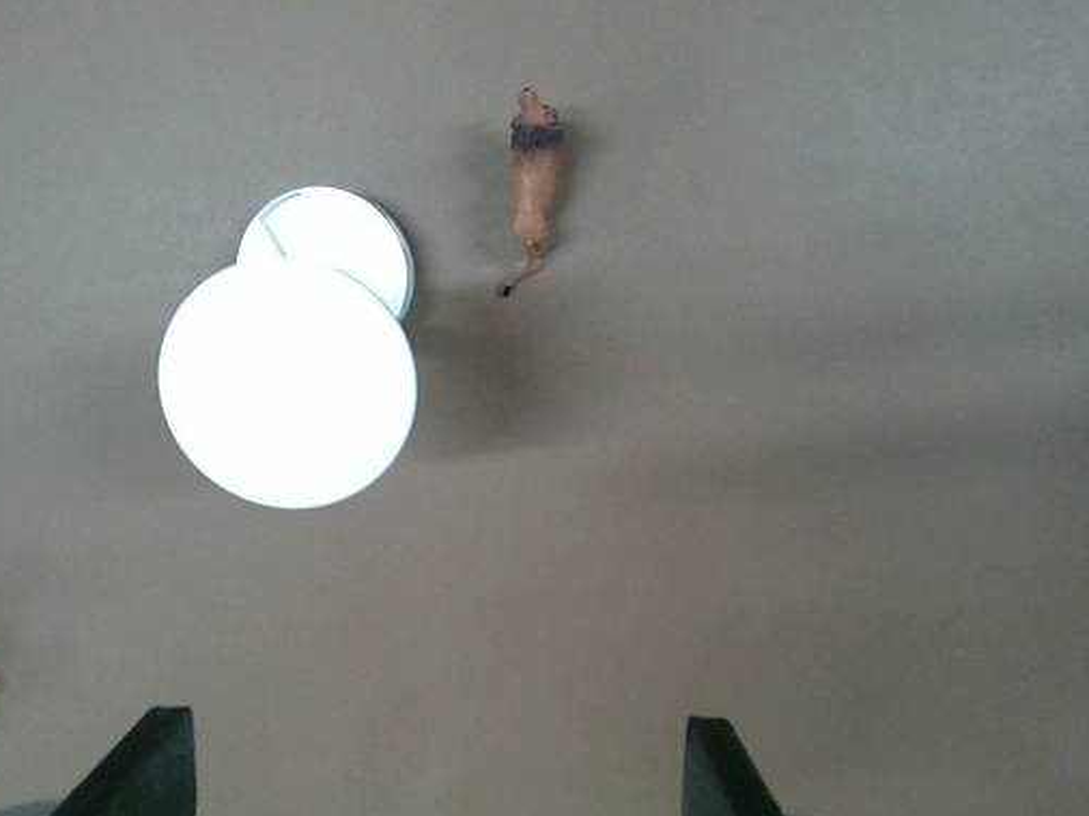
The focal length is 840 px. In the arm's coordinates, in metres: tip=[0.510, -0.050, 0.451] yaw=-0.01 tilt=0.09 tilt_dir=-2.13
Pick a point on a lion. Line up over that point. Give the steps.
Lion: pixel (534, 184)
Where the gripper would land: (509, 430)
Offset right in the picture ≈ 0.020 m
Offset up in the picture ≈ 0.166 m
Picture right, in the arm's axes = (cos(yaw), sin(yaw)) = (cos(-0.01), sin(-0.01)) = (1.000, -0.010)
Picture up, in the arm's axes = (-sin(yaw), cos(yaw)) = (0.010, 1.000)
Move = offset right × picture right + offset up × picture up = 0.020 × (1.000, -0.010) + 0.166 × (0.010, 1.000) = (0.022, 0.166) m
Target = tip + move = (0.510, -0.050) + (0.022, 0.166) = (0.532, 0.116) m
Length of the move = √(0.022² + 0.166²) = 0.167 m
Lined up already (within 0.02 m)? 0.167 ≥ 0.02, so no
